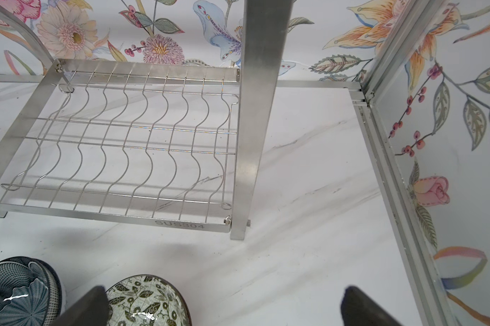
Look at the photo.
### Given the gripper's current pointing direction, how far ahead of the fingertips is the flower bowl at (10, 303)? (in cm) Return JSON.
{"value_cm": 13.2}

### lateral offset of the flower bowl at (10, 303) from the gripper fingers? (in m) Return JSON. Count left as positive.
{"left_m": 0.263}

